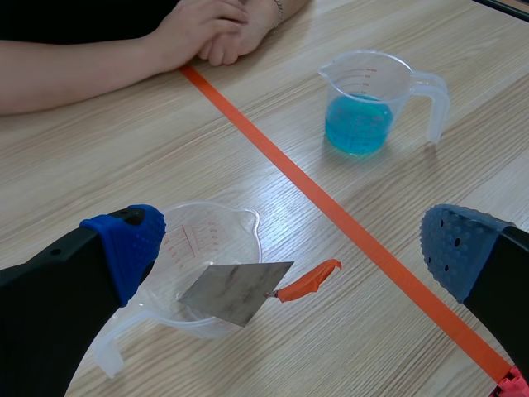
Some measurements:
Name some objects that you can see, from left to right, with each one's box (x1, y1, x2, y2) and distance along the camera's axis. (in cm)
- empty clear measuring cup: [93, 202, 261, 377]; 26.9 cm
- orange tape strip: [181, 66, 511, 383]; 27.2 cm
- empty clear measuring cup: [319, 50, 450, 155]; 39.3 cm

